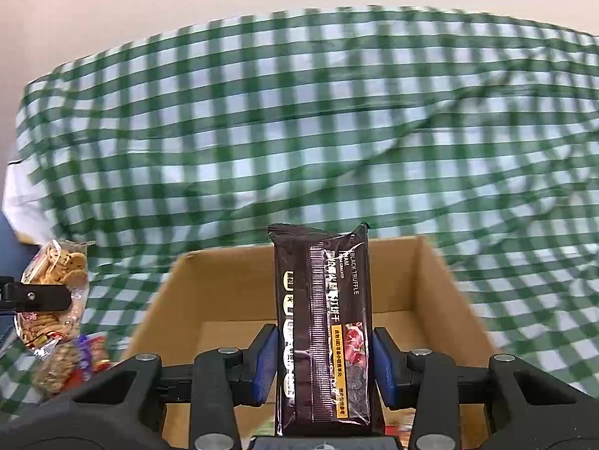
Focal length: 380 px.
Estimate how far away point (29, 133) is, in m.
0.53
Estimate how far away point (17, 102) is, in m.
0.70
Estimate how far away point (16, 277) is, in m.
0.47
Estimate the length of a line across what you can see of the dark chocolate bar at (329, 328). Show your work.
True size ~ 2.9 cm
Endpoints: (280, 330), (371, 327)
Size in pixels = sqrt((371 - 280)**2 + (330 - 327)**2) = 91 px
